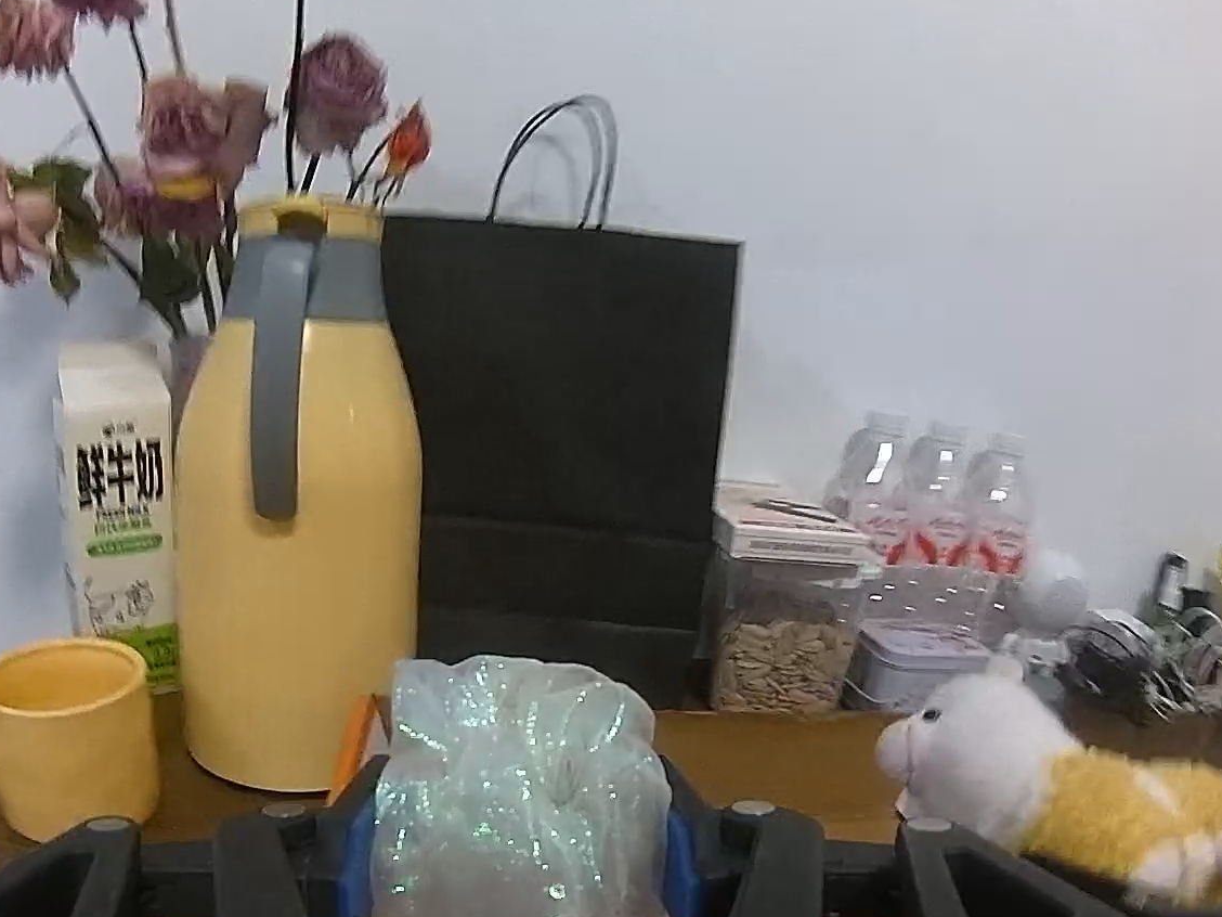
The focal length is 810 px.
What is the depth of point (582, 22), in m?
0.530
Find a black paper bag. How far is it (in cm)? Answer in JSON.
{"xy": [569, 459], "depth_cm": 52.3}
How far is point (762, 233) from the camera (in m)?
0.582
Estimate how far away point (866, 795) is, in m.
0.428
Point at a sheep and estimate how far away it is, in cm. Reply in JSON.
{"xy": [1079, 795], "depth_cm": 17.1}
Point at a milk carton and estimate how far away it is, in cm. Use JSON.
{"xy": [115, 514], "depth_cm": 46.3}
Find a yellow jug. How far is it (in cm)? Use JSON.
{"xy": [299, 544], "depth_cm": 38.0}
